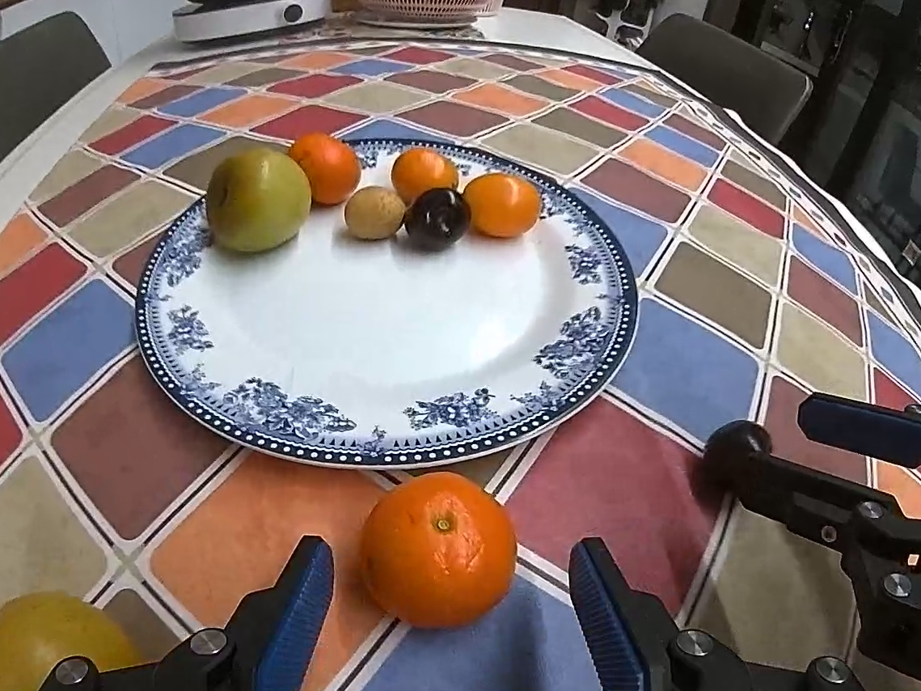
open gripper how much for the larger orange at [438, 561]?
3.8 centimeters
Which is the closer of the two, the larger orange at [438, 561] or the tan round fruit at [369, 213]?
The larger orange
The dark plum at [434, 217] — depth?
20.2 centimeters
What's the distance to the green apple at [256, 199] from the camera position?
17.8 centimeters
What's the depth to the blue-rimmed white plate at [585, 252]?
21.6 centimeters
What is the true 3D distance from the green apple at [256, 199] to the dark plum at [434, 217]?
7.6 centimeters
